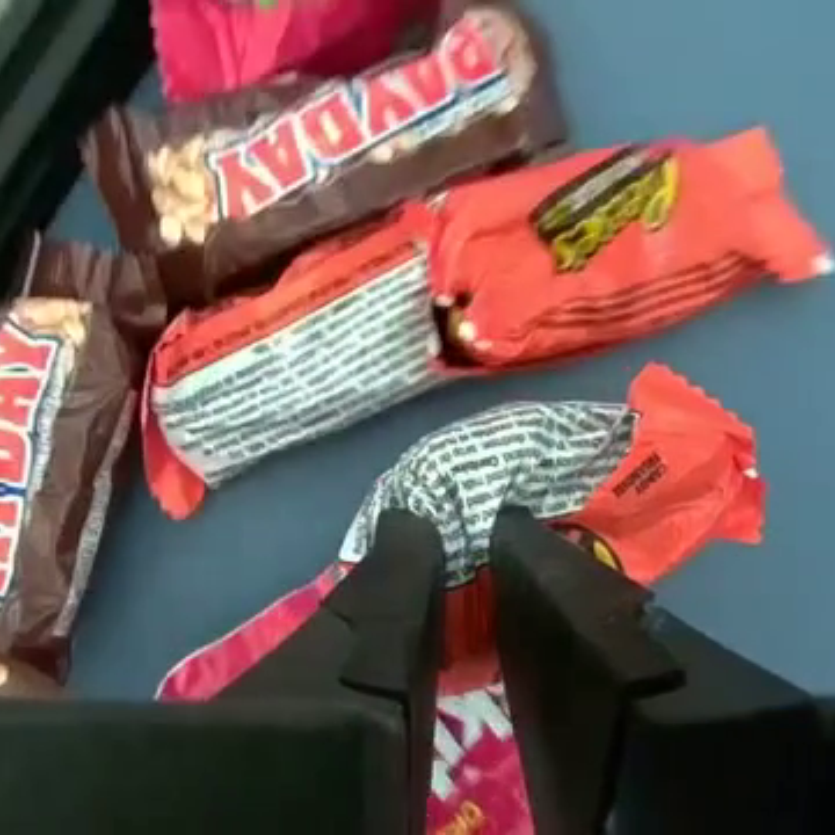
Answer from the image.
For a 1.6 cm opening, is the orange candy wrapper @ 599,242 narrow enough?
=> no
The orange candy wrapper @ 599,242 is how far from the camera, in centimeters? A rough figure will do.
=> 13
